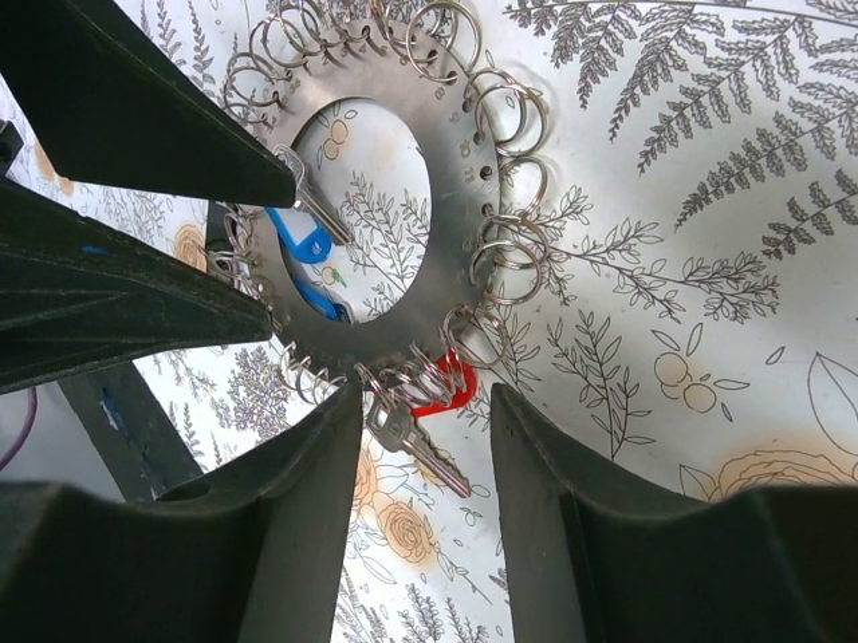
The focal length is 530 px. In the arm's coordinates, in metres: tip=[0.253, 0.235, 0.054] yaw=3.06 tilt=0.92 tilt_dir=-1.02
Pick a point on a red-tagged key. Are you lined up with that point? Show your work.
Red-tagged key: pixel (463, 395)
Going straight down, the gripper lands at: (499, 366)
Gap right in the picture ≈ -0.015 m
Gap up in the picture ≈ -0.013 m
Picture right, in the arm's axes = (cos(yaw), sin(yaw)) = (cos(3.06), sin(3.06)) = (-0.997, 0.082)
Picture up, in the arm's axes = (-sin(yaw), cos(yaw)) = (-0.082, -0.997)
Move = gap right * picture right + gap up * picture up = -0.015 * (-0.997, 0.082) + (-0.013) * (-0.082, -0.997) = (0.016, 0.012) m
New position = tip + move = (0.253, 0.235) + (0.016, 0.012) = (0.269, 0.247) m
Length of the move = sqrt(0.016^2 + 0.012^2) = 0.02000 m
Lined up (within 0.02 m)? 0.02000 >= 0.02, so no
